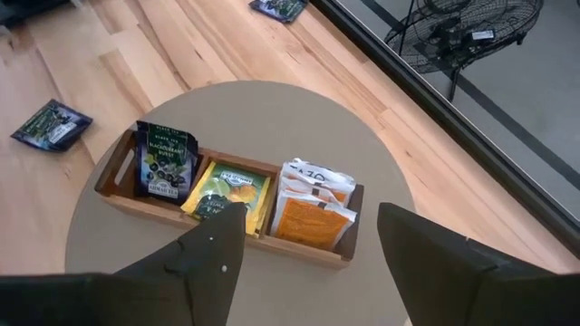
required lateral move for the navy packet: left
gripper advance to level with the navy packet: 184 mm
